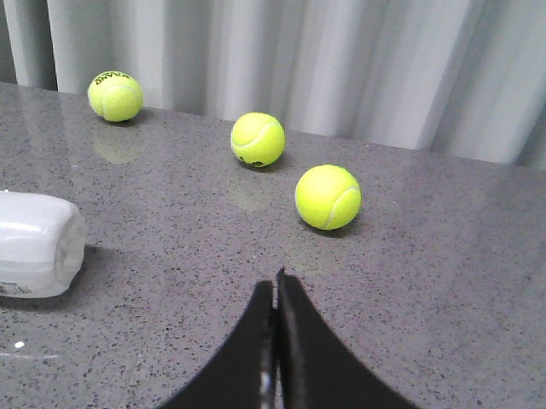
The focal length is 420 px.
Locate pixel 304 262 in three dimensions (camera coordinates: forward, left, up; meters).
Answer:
(0.387, -0.031, -0.063)

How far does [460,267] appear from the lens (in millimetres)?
415

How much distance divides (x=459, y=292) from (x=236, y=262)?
204 mm

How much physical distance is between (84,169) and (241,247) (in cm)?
21.0

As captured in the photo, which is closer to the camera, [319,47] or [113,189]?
[113,189]

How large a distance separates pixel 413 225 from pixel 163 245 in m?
0.270

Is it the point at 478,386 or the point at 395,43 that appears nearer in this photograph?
the point at 478,386

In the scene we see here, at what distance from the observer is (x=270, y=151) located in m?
0.504

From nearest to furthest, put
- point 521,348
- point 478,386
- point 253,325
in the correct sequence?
point 253,325 → point 478,386 → point 521,348

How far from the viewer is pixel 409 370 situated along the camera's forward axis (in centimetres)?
30.6

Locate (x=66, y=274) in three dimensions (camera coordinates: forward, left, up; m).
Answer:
(0.308, 0.148, -0.058)

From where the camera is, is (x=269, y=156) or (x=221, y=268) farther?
(x=269, y=156)

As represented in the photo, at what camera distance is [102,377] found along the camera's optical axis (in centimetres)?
26.9

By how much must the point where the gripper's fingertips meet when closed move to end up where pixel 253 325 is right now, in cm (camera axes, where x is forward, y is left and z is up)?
(-2.9, 0.6, 0.5)

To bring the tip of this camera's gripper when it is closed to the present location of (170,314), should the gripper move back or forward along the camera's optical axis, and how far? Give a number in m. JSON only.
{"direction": "forward", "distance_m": 0.201}

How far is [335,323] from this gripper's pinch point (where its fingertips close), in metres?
0.232

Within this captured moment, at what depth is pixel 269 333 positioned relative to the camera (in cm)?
8.5

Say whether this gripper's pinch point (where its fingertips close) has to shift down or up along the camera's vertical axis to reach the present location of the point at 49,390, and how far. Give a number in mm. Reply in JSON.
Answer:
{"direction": "down", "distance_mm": 87}

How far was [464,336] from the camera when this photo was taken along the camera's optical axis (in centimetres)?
34.0

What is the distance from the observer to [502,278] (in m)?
0.410

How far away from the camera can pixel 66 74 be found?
0.633 meters

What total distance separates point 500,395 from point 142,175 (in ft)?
1.287

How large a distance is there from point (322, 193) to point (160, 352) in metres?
0.200

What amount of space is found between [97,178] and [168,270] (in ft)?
0.545

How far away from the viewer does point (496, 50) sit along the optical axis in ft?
1.939

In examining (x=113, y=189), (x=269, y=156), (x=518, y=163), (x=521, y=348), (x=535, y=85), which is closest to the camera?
(x=521, y=348)

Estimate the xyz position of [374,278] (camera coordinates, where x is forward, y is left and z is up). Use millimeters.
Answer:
(384, -95, -76)
